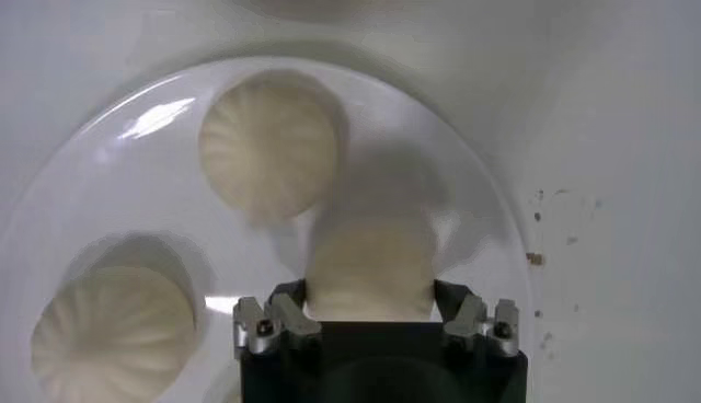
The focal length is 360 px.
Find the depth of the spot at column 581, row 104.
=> Measured from the camera, the spot at column 581, row 104 is 0.254 m away.
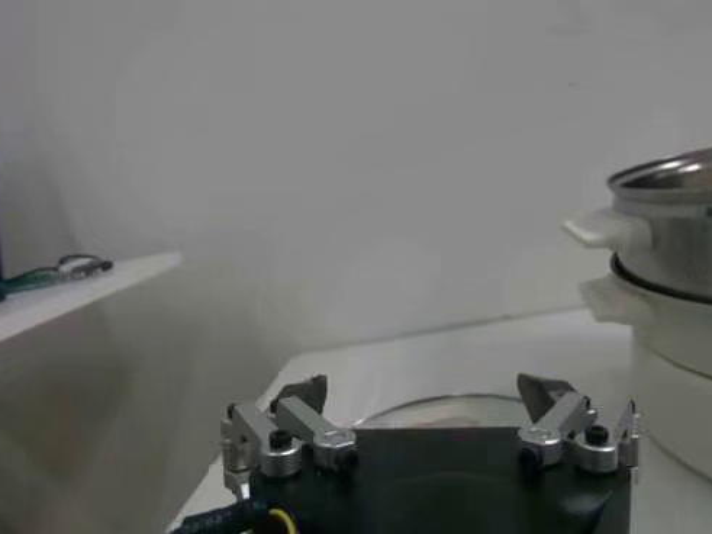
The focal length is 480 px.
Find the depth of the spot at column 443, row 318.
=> Measured from the camera, the spot at column 443, row 318 is 0.739 m away.
